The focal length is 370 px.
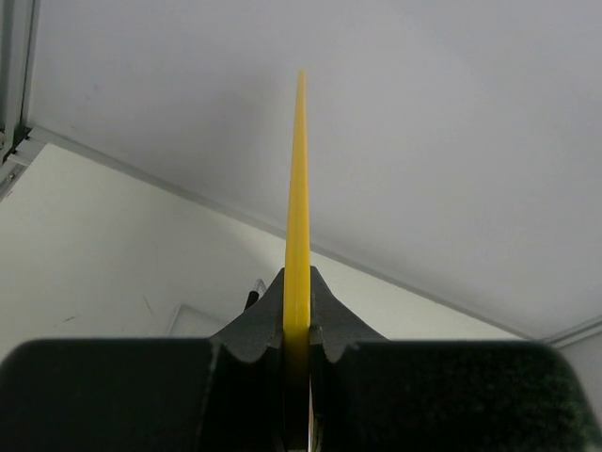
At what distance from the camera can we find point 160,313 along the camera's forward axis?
1.362 feet

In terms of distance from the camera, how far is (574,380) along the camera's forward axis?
0.032 m

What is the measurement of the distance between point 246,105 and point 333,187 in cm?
17.9

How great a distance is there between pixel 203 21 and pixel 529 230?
601mm

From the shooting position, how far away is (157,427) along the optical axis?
0.096ft

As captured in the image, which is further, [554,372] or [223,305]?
[223,305]

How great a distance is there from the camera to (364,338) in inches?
3.05

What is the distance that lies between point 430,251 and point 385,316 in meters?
0.149

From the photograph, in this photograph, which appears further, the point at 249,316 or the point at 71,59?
the point at 71,59

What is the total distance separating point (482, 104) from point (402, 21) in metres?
0.156

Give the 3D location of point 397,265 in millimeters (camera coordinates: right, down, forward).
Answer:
(178, 63, 703)

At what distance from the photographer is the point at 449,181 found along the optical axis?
0.561 meters

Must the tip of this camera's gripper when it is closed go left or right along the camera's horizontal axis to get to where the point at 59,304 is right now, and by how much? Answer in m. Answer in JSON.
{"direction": "left", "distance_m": 0.240}

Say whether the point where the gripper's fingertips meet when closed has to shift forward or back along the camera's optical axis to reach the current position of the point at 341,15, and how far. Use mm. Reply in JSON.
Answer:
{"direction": "forward", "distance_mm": 249}

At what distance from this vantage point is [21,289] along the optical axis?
0.351 meters

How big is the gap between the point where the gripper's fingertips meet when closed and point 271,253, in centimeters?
43.2

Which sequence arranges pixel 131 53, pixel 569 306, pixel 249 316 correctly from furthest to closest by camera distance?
pixel 569 306
pixel 131 53
pixel 249 316

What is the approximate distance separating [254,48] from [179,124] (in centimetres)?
14.6

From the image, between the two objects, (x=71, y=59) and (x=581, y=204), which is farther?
(x=581, y=204)

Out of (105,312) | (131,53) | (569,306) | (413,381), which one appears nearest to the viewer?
(413,381)

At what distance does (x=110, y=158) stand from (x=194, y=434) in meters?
0.571

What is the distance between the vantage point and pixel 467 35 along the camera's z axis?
412 millimetres

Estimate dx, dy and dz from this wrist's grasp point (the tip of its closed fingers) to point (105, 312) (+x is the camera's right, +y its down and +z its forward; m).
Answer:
(-0.205, 0.066, 0.232)

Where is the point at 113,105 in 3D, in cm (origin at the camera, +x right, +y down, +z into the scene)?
(-24.6, -16.2, 47.2)

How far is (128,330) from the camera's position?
1.257 ft

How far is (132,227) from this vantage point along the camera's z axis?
0.465m

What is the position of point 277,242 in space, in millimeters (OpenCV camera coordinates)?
(-44, 17, 605)
